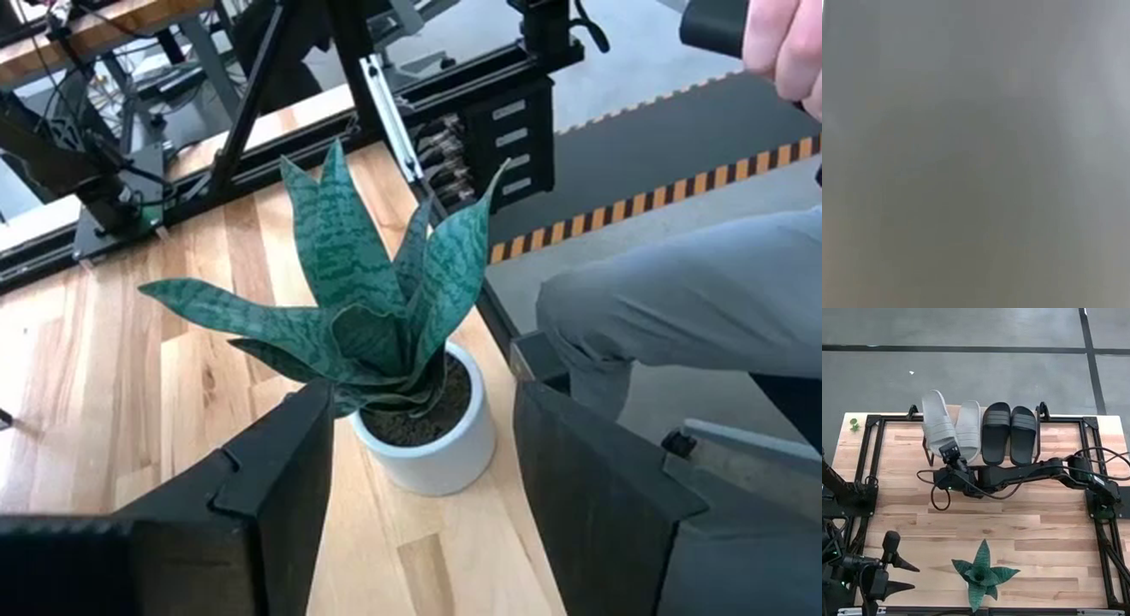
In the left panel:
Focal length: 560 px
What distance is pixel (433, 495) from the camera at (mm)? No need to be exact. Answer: 412
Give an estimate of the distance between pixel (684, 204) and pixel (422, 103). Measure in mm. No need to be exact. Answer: 1339
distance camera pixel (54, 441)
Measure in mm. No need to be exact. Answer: 531
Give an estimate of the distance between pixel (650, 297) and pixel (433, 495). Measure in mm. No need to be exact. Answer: 517
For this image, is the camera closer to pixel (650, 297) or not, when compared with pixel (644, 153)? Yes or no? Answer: yes
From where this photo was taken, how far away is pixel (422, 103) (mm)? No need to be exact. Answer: 748
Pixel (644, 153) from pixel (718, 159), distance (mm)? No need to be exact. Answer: 229
